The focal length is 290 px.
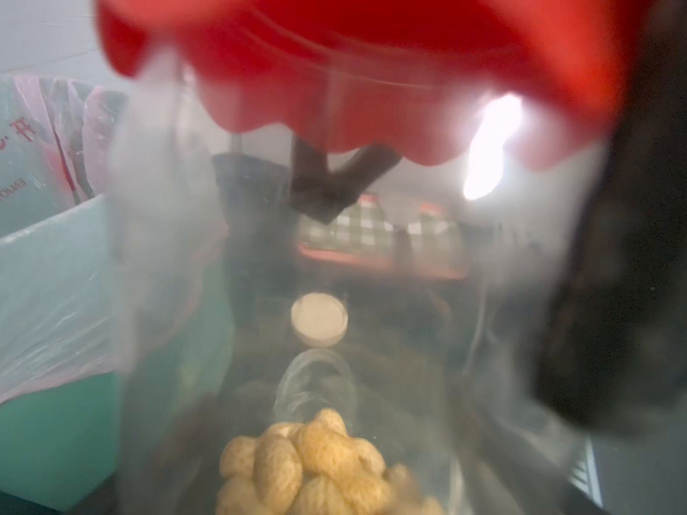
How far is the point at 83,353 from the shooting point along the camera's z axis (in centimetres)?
13.3

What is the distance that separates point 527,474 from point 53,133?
36.3 cm

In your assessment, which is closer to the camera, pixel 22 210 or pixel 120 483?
pixel 120 483

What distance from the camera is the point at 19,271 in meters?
0.105

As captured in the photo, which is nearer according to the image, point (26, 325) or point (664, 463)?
point (26, 325)

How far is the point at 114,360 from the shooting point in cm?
14.1

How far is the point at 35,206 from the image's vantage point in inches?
9.55

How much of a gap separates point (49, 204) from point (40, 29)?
382mm

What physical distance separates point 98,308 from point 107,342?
17 millimetres

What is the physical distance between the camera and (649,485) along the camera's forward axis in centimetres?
32.0

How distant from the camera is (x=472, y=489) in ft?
0.274

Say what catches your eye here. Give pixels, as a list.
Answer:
- red lid (350, 67)

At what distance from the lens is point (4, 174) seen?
0.736 feet

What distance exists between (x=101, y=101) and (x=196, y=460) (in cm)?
27.1

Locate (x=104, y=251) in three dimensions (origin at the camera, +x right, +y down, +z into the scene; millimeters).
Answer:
(-110, -3, 129)

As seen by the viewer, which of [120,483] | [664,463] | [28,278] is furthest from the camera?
[664,463]

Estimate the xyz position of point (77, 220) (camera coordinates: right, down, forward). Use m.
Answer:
(-0.112, -0.015, 0.117)

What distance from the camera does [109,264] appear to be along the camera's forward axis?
0.133 meters
